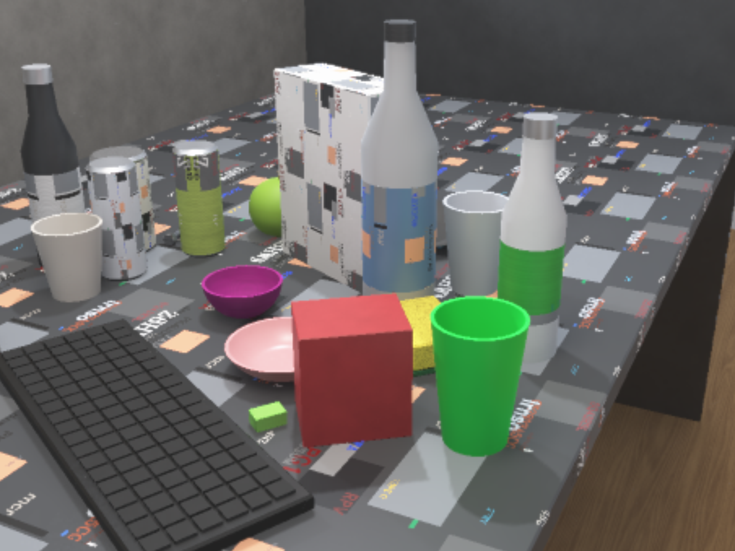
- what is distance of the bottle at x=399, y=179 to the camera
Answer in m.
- 0.853 meters
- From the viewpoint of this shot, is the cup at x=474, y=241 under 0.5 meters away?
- No
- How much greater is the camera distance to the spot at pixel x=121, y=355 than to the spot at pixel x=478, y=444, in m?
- 0.134 meters
